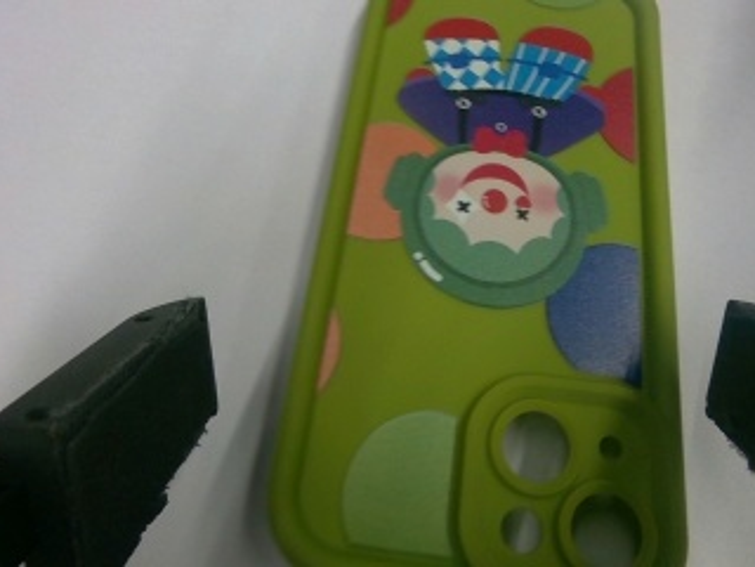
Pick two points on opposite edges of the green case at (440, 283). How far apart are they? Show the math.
Real size ≈ 7.5 cm
Edges: (310, 283), (673, 283)
Size in the image = 673 - 310 = 363 px
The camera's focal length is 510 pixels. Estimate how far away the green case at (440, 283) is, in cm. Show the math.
Distance = focal length × real size / size in the image = 510 × 7.5 / 363 = 10.5 cm
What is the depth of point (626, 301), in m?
0.105
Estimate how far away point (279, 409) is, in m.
0.108
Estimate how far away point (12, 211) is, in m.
0.123
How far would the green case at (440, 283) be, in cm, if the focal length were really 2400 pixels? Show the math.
Distance = focal length × real size / size in the image = 2400 × 7.5 / 363 = 49.6 cm
